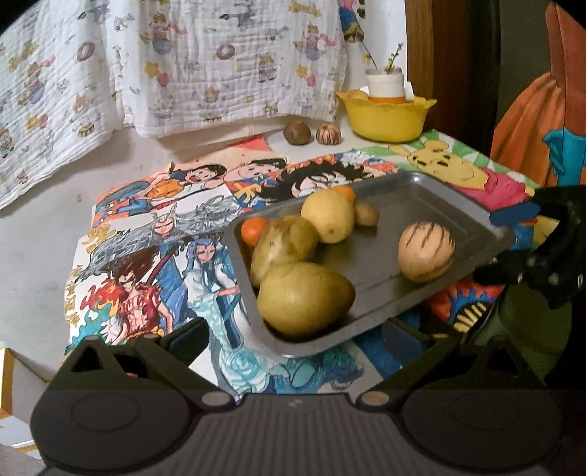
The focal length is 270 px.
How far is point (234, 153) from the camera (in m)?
0.526
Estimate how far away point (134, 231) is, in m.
0.333
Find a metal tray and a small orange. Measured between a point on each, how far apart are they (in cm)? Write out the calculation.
Metal tray: pixel (405, 199), depth ≈ 34.3 cm
Small orange: pixel (253, 225), depth ≈ 28.9 cm
Offset across the image ≈ 20.1 cm
Depth offset = 34.3 - 28.9 = 5.4 cm
Distance = √(offset across the image² + depth offset²) = √(20.1² + 5.4²) = 20.8 cm
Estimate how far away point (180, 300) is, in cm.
24.5
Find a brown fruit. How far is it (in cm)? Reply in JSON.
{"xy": [297, 133], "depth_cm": 52.6}
